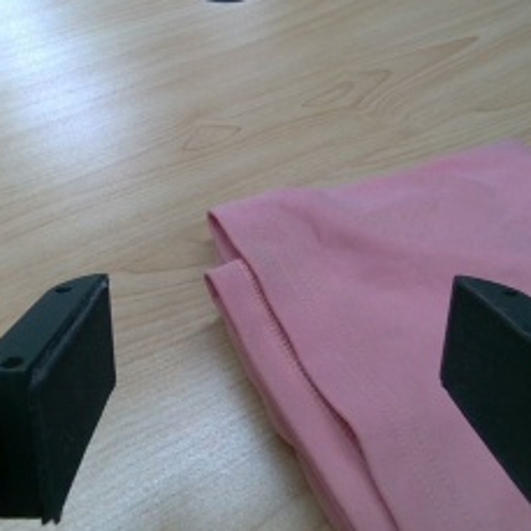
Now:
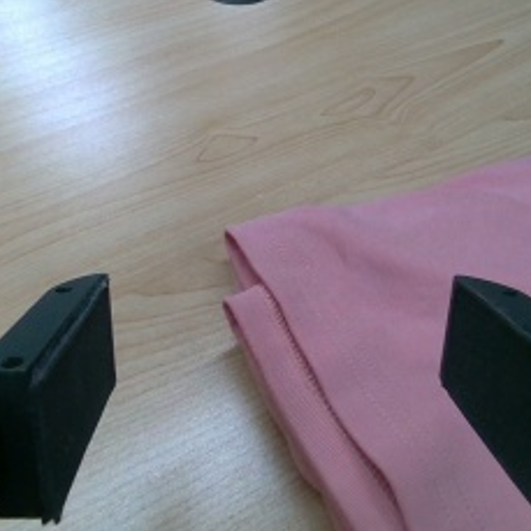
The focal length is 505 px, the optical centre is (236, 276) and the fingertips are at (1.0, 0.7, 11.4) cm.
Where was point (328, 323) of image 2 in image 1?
[303, 293]
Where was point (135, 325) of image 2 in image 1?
[123, 300]
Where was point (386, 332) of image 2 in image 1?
[357, 303]
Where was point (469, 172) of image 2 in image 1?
[439, 158]
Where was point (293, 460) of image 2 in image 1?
[271, 421]
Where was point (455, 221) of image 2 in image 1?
[424, 202]
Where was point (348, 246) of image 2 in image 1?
[323, 225]
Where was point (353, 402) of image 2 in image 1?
[325, 363]
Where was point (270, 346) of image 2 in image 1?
[247, 314]
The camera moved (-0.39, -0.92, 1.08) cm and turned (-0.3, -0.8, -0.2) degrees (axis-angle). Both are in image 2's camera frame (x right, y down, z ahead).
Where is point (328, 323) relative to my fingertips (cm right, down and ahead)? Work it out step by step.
Same point in image 1: (303, 293)
Lens distortion: small
With the camera's turn undone = (303, 293) rotated by (0.3, 0.8, 0.2) degrees = (310, 291)
Parallax in y = 291 - 323 = -32 px
Pixels from centre = 291 - 276 = 15 px
Depth = (focal length * move down - pixels from centre * move ahead) / parallax = (505 * (-0.92) - 15 * 1.08) / (-32) = (-464.6 - 16.2) / (-32) = -480.8 / (-32) = 15.0 cm
Right of the camera = (x - centre x) * depth / focal length = (328 - 236) * 15.0 / 505 = 2.7 cm
Down from the camera = (y - centre y) * depth / focal length = (323 - 276) * 15.0 / 505 = 1.4 cm
From the fingertips = (right, down, depth) - fingertips = (2.7, 1.4, 15.0) - (1.0, 0.7, 11.4) = (1.7, 0.7, 3.6) cm
If I closed now, would that point be between the fingertips? no
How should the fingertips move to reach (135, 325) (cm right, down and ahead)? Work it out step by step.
Same point in image 1: (123, 300)
Lens distortion: small
With the camera's turn undone = (123, 300) rotated by (0.3, 0.8, 0.2) degrees = (130, 297)
Parallax in y = 297 - 325 = -28 px
Pixels from centre = 297 - 276 = 21 px
Depth = (focal length * move down - pixels from centre * move ahead) / parallax = (505 * (-0.92) - 21 * 1.08) / (-28) = (-464.6 - 22.68) / (-28) = -487.28 / (-28) = 17.4 cm
Right of the camera = (x - centre x) * depth / focal length = (135 - 236) * 17.4 / 505 = -3.5 cm
Down from the camera = (y - centre y) * depth / focal length = (325 - 276) * 17.4 / 505 = 1.7 cm
From the fingertips = (right, down, depth) - fingertips = (-3.5, 1.7, 17.4) - (1.0, 0.7, 11.4) = (-4.5, 1.0, 6.0) cm
If I closed now, would that point be between the fingertips? no
